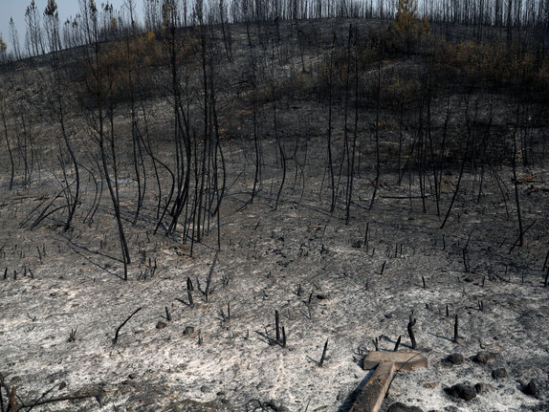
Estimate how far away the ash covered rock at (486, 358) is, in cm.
323.6
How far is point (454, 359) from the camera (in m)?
3.238
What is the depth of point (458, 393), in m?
2.848
